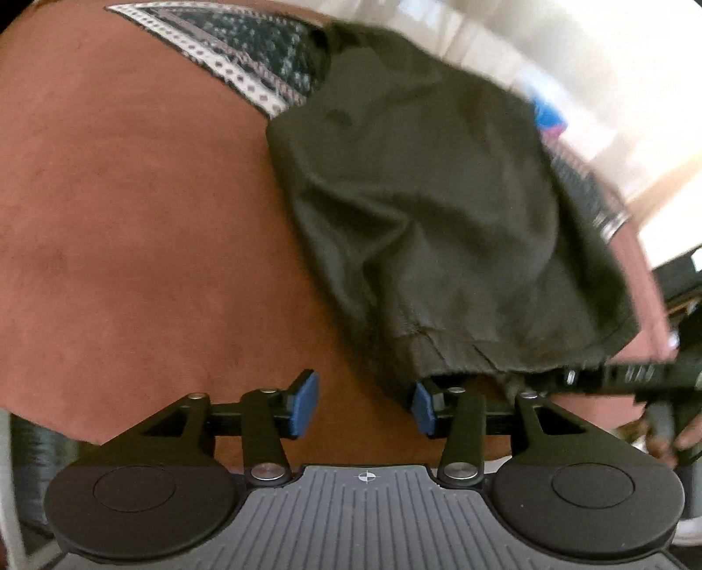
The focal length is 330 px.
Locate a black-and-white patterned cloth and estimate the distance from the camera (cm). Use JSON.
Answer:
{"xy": [228, 57], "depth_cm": 26.1}

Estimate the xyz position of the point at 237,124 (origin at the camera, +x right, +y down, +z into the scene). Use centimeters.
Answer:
(-10.4, -14.1, 23.0)

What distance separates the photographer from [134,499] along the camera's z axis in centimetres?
4.1

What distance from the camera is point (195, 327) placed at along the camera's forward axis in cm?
16.4

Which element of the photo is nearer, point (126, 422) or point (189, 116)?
point (126, 422)

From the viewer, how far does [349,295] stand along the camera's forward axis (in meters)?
0.195

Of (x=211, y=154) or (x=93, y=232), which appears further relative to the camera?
(x=211, y=154)

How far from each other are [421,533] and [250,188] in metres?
0.223

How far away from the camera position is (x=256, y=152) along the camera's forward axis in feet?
0.742

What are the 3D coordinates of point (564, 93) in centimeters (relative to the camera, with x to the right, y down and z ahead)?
(47.5, -47.4, 54.9)

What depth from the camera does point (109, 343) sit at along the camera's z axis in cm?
13.7

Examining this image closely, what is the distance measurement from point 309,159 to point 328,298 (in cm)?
9.8

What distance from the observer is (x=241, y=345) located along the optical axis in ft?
0.566

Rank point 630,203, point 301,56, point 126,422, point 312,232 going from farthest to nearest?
point 630,203 > point 301,56 > point 312,232 > point 126,422

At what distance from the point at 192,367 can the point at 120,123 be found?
0.207 metres

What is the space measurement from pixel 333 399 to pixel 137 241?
0.506ft

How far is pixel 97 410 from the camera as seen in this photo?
0.394 ft

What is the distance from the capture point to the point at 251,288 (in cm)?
18.7

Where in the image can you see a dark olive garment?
(438, 211)
